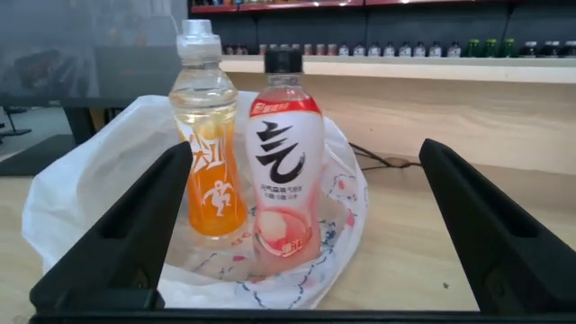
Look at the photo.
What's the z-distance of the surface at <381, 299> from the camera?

26.7cm

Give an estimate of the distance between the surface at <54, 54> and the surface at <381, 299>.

63.6cm

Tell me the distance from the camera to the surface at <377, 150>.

57.5cm

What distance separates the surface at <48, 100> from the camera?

52.9cm

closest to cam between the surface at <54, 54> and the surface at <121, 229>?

the surface at <121, 229>

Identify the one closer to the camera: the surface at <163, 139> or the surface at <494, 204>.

the surface at <494, 204>

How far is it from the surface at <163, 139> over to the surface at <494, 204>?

33.0cm

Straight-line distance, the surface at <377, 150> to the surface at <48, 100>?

61.7cm

